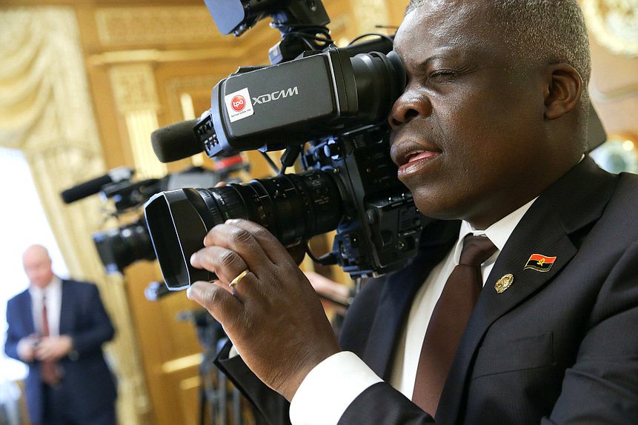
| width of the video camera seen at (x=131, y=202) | 8 inches |
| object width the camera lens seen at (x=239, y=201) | 5 inches |
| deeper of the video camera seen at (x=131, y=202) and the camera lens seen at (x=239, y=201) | the video camera |
